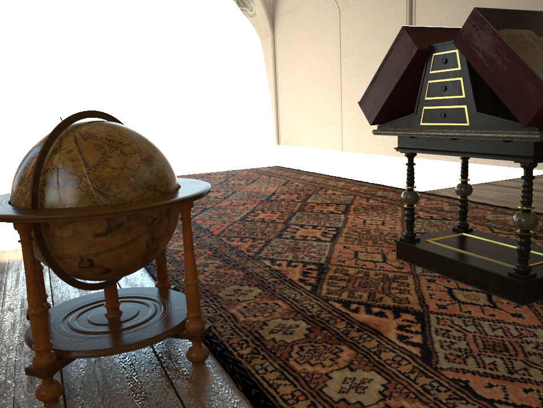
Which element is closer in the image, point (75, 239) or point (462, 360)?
point (75, 239)

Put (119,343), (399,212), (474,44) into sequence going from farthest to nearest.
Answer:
(399,212)
(474,44)
(119,343)

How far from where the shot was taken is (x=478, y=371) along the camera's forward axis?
2571 mm

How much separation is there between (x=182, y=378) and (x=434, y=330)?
154cm

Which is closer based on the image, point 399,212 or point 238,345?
point 238,345

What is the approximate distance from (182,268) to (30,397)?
2.04 m

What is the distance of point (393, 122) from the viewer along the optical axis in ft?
13.7

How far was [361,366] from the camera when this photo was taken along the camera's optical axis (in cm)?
268

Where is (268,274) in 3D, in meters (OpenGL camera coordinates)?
(-0.02, -0.60, -4.26)

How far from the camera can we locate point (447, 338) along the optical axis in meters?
2.96

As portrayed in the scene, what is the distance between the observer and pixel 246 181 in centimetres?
998

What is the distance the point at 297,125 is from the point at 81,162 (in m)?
16.5

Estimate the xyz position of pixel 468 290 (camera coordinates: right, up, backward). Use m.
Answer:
(1.45, -0.64, -3.67)

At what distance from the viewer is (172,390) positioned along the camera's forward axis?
2589mm

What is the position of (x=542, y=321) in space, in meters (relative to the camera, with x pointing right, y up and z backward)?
(1.70, -0.74, -3.12)

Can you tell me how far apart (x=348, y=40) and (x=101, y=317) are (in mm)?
13590

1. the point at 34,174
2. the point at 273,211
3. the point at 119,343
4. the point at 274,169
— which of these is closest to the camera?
the point at 34,174

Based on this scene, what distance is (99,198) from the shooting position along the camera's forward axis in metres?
2.46

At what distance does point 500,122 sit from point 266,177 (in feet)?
24.3

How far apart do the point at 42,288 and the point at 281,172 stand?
27.1 feet

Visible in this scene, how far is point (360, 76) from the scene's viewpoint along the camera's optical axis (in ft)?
47.9

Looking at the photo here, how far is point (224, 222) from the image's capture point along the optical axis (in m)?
6.36

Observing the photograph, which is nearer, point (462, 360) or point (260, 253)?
point (462, 360)
